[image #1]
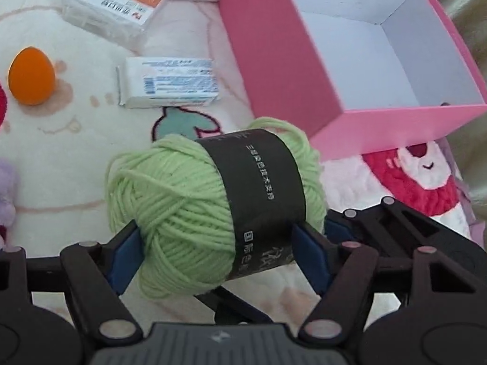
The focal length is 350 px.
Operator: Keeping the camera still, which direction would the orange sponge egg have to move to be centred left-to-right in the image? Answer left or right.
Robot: right
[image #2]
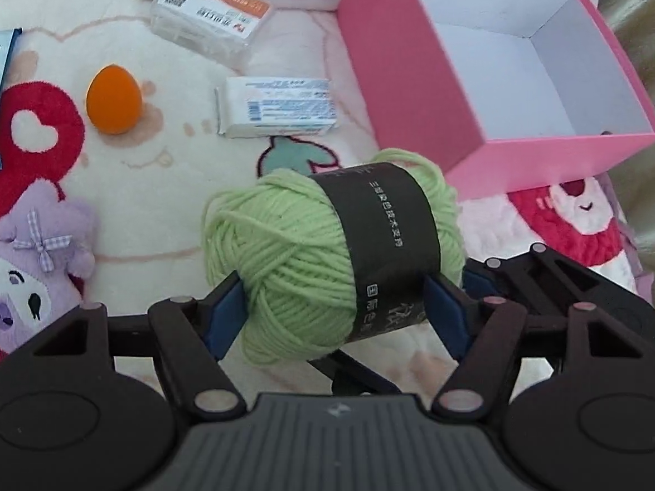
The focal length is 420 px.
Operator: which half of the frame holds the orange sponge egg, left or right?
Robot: left
